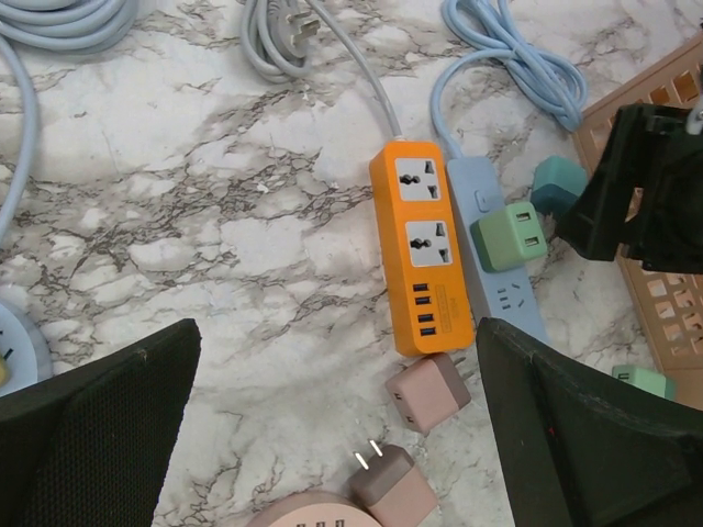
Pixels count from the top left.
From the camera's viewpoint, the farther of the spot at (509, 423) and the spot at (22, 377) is the spot at (22, 377).
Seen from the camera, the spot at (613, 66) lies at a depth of 51 cm.
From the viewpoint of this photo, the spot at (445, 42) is 44 cm away.
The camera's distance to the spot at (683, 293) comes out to 40 cm.
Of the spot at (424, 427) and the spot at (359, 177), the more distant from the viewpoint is the spot at (359, 177).
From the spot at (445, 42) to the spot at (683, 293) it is 31 cm.
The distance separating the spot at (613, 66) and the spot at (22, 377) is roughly 59 cm.
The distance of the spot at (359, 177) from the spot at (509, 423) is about 28 cm.
